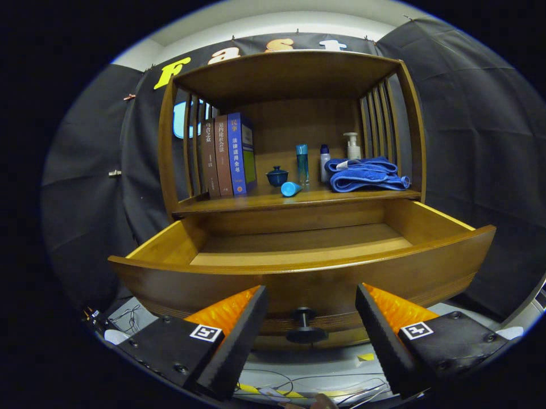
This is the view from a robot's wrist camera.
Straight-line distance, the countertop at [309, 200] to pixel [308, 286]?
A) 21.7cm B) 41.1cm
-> A)
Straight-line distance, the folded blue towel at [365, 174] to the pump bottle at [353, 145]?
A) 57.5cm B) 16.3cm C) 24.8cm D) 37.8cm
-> C)
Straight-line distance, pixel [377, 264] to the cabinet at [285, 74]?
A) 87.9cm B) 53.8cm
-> B)
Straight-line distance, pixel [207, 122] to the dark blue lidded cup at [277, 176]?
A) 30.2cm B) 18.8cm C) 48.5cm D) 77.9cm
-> A)
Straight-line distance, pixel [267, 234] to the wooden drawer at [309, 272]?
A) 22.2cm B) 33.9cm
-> B)
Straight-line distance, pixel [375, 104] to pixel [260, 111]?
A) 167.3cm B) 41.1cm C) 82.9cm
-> B)
